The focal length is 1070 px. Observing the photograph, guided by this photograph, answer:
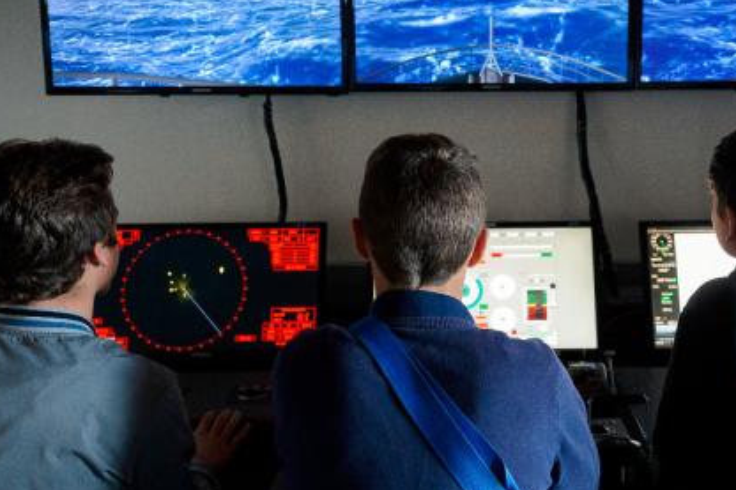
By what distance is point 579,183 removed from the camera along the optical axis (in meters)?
2.63

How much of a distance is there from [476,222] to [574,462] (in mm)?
323

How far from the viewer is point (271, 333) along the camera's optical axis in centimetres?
239

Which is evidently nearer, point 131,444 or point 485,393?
point 485,393

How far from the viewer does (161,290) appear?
2.42 metres

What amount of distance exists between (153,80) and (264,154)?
0.36 m

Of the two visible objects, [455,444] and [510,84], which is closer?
[455,444]

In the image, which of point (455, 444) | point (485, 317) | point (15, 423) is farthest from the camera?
point (485, 317)

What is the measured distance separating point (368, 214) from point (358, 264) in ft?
4.41

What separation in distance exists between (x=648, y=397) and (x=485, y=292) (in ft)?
1.39

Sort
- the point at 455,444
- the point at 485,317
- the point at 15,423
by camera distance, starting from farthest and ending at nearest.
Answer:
the point at 485,317 → the point at 15,423 → the point at 455,444

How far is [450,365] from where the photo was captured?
1177 millimetres

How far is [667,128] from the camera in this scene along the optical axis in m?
2.60

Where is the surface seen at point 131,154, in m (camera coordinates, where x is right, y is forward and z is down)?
(-0.57, 2.71, -0.22)

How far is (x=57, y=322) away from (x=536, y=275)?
1.22m

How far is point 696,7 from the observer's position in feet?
7.75

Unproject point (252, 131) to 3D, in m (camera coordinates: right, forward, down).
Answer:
(-0.28, 2.68, -0.27)

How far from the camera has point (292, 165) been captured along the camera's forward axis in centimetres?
268

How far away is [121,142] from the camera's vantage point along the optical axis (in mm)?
2706

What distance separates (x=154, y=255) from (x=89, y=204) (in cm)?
97

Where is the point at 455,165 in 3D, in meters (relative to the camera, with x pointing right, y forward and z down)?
(0.11, 1.29, -0.09)

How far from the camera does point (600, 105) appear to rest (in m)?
2.61
